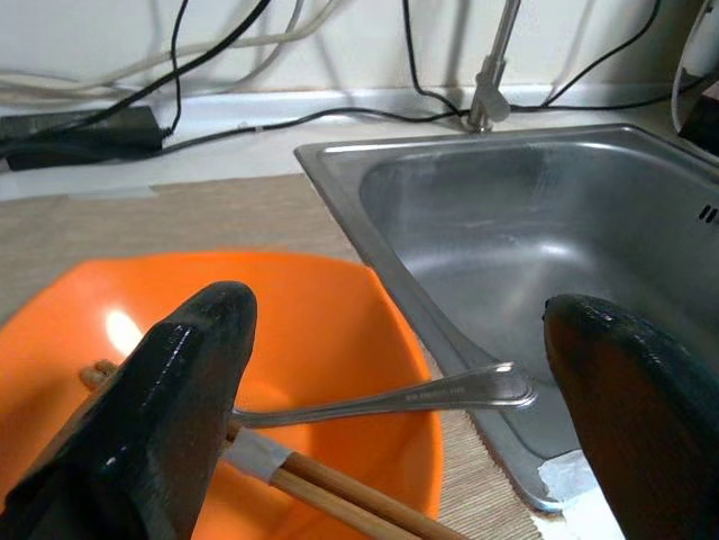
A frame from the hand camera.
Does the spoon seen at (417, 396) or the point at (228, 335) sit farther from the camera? The spoon seen at (417, 396).
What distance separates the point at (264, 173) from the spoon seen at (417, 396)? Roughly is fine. Approx. 33 centimetres.
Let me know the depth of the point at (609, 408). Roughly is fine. Approx. 8 centimetres.
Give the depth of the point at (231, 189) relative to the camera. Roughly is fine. Approx. 42 centimetres.
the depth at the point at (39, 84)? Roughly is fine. Approx. 42 centimetres.
